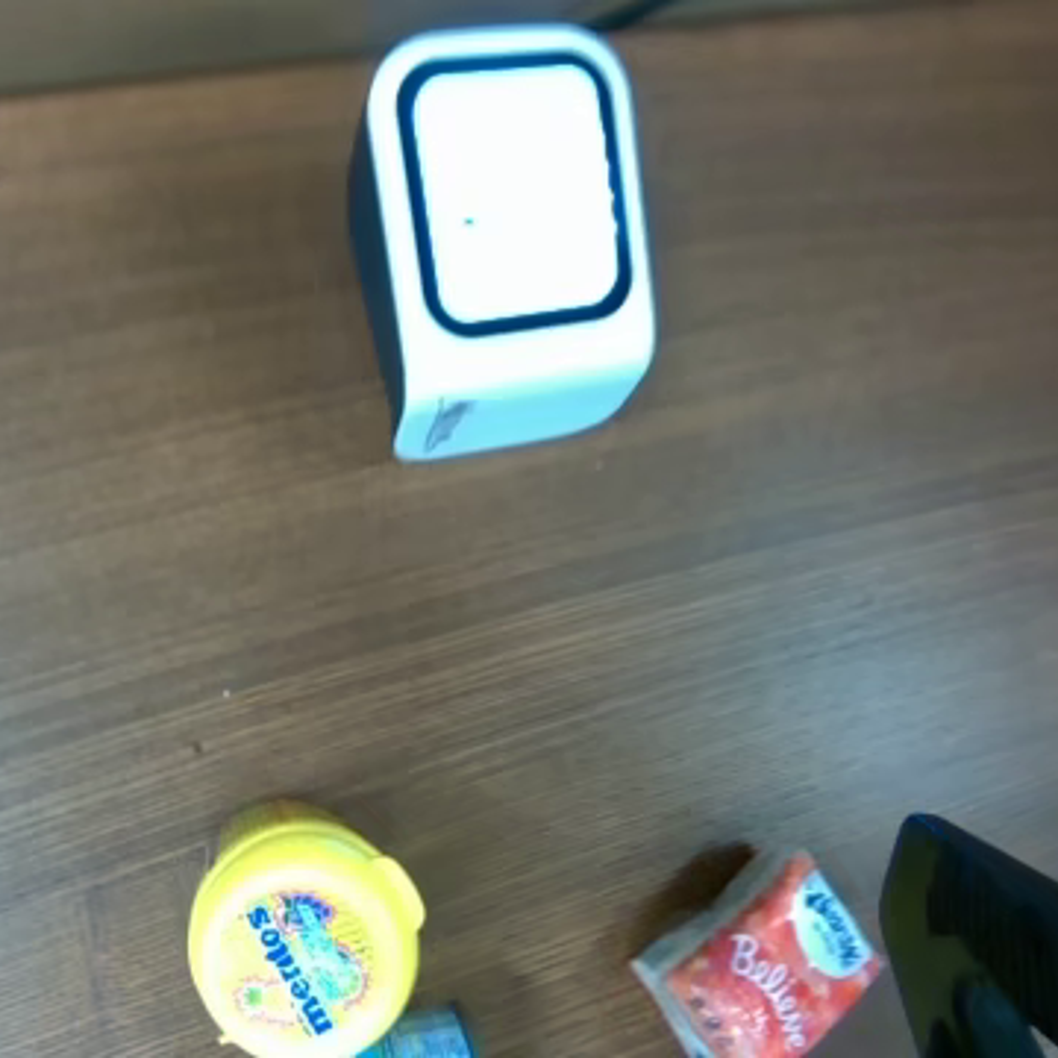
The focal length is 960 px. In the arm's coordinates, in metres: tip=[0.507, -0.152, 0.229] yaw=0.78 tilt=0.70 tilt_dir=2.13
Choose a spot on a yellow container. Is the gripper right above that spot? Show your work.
Yellow container: at (307, 906)
Where the gripper would land: (274, 782)
Error right in the image ≈ 0.003 m
Error up in the image ≈ -0.025 m
Image right, in the arm's axes = (cos(yaw), sin(yaw)) = (cos(0.78), sin(0.78)) = (0.711, 0.703)
Image up, in the arm's axes = (-sin(yaw), cos(yaw)) = (-0.703, 0.711)
Move = error right × image right + error up × image up = 0.003 × (0.711, 0.703) + (-0.025) × (-0.703, 0.711) = (0.020, -0.016) m
Goal = tip + move = (0.507, -0.152) + (0.020, -0.016) = (0.527, -0.168) m
Distance to move = √(0.020² + (-0.016)²) = 0.026 m
Lined up (within 0.02 m)? 0.026 ≥ 0.02, so no
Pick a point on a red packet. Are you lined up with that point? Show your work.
Red packet: at (756, 974)
Where the gripper would land: (274, 782)
Error right in the image ≈ 0.158 m
Error up in the image ≈ -0.061 m
Image right, in the arm's axes = (cos(yaw), sin(yaw)) = (cos(0.78), sin(0.78)) = (0.711, 0.703)
Image up, in the arm's axes = (-sin(yaw), cos(yaw)) = (-0.703, 0.711)
Move = error right × image right + error up × image up = 0.158 × (0.711, 0.703) + (-0.061) × (-0.703, 0.711) = (0.155, 0.068) m
Goal = tip + move = (0.507, -0.152) + (0.155, 0.068) = (0.662, -0.084) m
Distance to move = √(0.155² + 0.068²) = 0.169 m
Lined up (within 0.02 m)? 0.169 ≥ 0.02, so no
